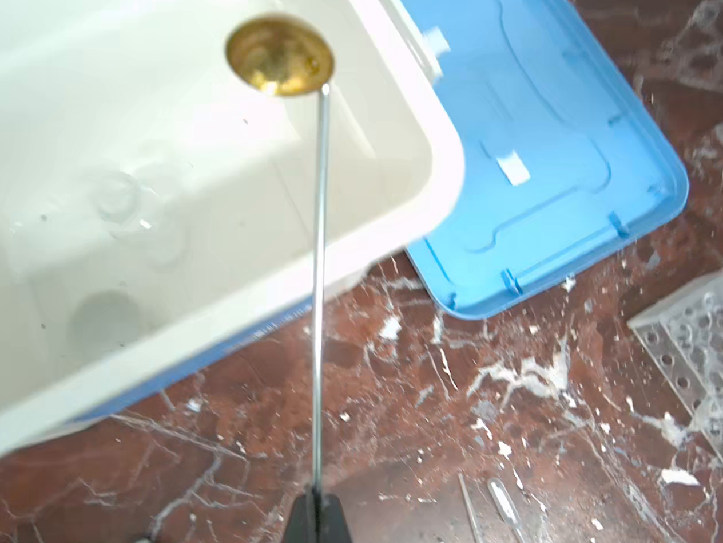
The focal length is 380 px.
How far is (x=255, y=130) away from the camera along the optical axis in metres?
0.36

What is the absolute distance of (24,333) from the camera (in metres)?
0.29

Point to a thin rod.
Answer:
(320,289)

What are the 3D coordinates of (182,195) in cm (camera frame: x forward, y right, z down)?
(34.0, -16.4, -6.5)

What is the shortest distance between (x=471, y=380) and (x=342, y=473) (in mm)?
125

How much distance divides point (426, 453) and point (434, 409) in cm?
3.3

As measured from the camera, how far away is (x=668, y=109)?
407mm

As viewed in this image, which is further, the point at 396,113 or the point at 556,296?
the point at 556,296

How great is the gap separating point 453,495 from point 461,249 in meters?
0.19

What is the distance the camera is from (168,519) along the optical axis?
0.27 metres

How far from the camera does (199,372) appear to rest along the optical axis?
304mm

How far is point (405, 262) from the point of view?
1.131 ft

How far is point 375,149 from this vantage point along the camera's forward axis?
0.754 ft

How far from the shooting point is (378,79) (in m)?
0.20

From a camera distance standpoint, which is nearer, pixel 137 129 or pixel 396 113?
pixel 396 113

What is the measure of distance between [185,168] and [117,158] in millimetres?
59

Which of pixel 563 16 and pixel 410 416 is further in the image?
pixel 563 16

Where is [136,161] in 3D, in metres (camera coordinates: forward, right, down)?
(0.340, -0.208, -0.094)

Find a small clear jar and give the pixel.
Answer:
[117, 200]
